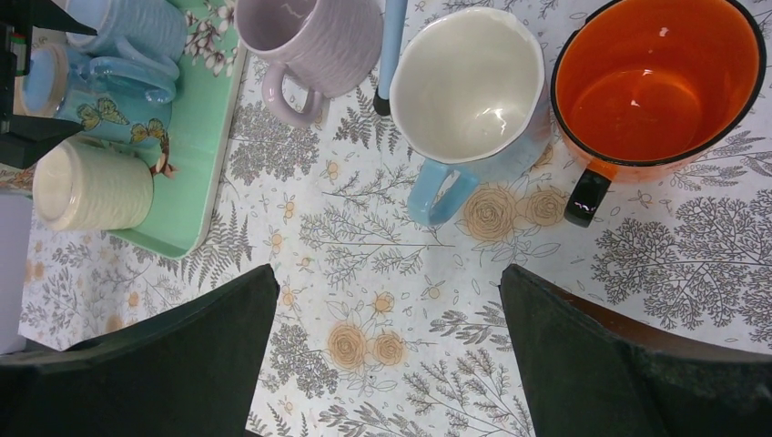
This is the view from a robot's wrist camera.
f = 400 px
In the picture, if the light blue mug at (106, 93) slid a little to the left, would the sideways gap between the light blue mug at (106, 93) and the lavender mug at (314, 36) widen?
Answer:
yes
If a person looks straight into the lens, is the lavender mug at (314, 36) on their left side relative to the light blue mug at (106, 93)?
Answer:
yes
